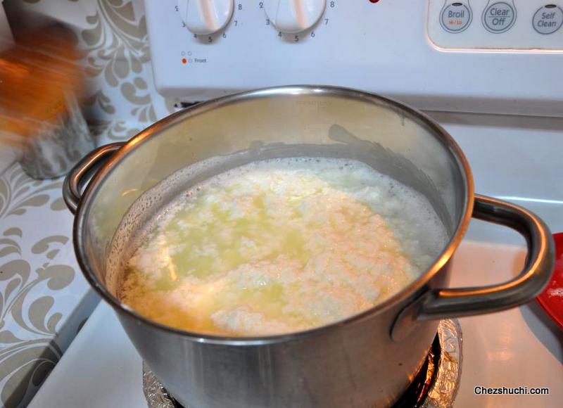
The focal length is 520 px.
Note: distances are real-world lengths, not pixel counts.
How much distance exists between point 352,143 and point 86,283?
15.9 inches

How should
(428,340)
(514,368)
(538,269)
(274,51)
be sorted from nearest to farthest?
(538,269) → (428,340) → (514,368) → (274,51)

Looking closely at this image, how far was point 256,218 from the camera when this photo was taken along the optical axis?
0.65 metres

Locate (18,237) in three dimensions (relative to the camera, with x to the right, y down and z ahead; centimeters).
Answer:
(-40, 5, 78)

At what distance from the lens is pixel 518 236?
67cm

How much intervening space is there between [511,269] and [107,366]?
0.48 meters

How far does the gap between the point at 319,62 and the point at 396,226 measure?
215mm

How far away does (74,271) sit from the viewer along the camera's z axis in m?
0.73

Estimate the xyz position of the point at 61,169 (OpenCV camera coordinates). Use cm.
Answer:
(-38, -6, 90)

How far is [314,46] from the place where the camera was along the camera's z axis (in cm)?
61

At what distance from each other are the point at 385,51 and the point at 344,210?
7.6 inches

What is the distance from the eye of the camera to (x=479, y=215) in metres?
0.44

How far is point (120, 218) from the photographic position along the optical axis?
2.00ft

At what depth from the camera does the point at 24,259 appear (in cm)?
75

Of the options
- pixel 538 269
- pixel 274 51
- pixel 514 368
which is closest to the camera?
pixel 538 269

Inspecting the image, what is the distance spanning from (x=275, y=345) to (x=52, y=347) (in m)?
0.43

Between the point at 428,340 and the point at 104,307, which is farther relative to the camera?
the point at 104,307

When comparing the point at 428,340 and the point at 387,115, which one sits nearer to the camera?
the point at 428,340

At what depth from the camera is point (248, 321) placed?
1.65ft

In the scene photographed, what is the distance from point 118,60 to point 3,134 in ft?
0.76

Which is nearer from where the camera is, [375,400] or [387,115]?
[375,400]

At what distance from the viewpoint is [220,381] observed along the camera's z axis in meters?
0.37

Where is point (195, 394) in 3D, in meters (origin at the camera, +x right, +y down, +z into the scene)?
(-0.07, 0.15, 0.41)
